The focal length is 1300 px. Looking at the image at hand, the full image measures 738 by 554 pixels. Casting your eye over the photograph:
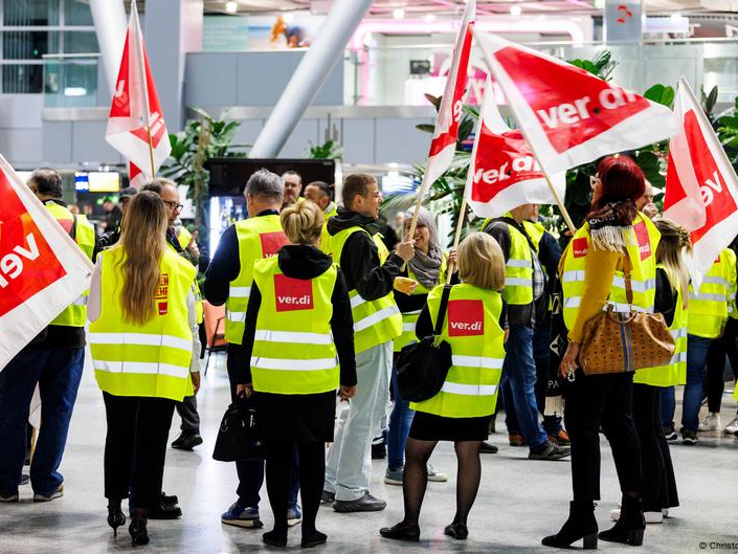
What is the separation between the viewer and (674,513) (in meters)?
6.99

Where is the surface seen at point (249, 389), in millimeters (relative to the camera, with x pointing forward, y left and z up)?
(6100, 558, -524)

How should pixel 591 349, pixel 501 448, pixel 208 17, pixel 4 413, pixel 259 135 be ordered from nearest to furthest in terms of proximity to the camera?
pixel 591 349 → pixel 4 413 → pixel 501 448 → pixel 259 135 → pixel 208 17

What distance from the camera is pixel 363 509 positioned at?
22.6 feet

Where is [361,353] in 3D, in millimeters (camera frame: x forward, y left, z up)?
(6850, 38, -402)

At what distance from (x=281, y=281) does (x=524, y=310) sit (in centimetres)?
294

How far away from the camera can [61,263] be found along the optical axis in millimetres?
6269

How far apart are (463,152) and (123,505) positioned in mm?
5753

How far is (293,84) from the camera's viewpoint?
1991 cm

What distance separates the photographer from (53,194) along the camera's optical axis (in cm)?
725

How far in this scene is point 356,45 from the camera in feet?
91.2

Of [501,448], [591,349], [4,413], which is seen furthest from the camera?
[501,448]

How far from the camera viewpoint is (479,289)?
20.6 ft

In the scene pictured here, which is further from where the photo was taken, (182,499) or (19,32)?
(19,32)

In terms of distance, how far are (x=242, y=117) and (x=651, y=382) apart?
1778 cm

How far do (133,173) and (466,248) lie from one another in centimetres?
585

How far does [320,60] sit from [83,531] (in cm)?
1405

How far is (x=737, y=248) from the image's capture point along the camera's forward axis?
1013 centimetres

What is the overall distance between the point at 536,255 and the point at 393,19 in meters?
26.2

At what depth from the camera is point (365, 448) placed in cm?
683

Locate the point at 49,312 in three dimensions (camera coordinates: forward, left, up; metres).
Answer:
(6.22, 1.52, -0.17)

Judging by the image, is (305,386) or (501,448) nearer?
(305,386)
